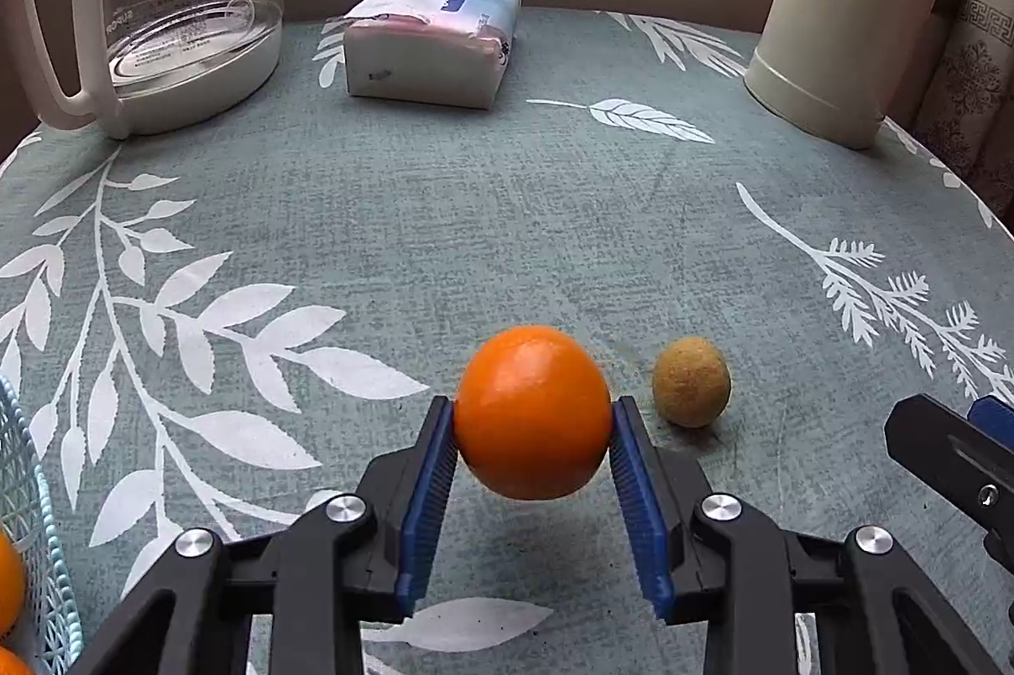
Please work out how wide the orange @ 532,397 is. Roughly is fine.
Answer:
0.03 m, roughly.
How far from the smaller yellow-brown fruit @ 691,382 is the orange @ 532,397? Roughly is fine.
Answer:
My estimate is 0.07 m.
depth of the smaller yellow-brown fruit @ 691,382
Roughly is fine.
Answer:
The depth is 0.15 m.
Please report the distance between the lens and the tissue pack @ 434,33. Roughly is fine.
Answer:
Roughly 0.26 m from the viewpoint.
